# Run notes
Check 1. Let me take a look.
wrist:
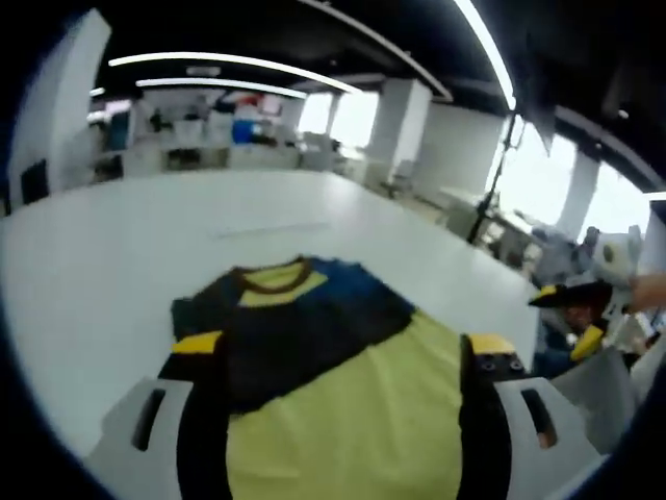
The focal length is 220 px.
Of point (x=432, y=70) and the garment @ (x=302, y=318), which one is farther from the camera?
Point (x=432, y=70)
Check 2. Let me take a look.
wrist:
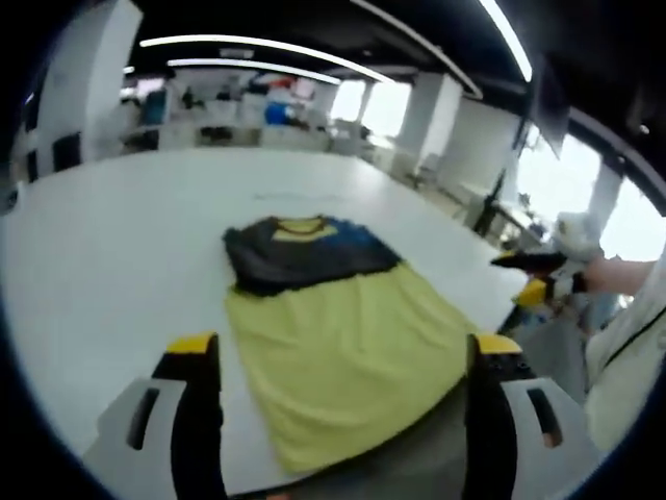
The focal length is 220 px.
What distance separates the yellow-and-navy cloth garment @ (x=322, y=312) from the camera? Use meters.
0.29 m
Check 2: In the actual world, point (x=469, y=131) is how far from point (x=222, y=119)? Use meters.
4.77 m
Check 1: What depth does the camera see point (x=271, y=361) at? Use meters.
0.20 m
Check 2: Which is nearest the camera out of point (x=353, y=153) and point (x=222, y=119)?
Point (x=222, y=119)
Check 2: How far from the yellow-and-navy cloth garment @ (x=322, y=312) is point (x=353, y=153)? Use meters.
2.36 m
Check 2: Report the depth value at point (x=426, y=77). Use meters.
3.37 m
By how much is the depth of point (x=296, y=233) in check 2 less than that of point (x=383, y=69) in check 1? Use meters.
3.09 m
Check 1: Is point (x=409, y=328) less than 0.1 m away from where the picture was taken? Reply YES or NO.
NO
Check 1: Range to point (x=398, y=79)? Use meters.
3.52 m
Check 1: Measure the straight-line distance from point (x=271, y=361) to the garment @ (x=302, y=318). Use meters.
0.08 m
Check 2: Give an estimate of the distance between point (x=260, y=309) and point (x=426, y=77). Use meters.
5.06 m
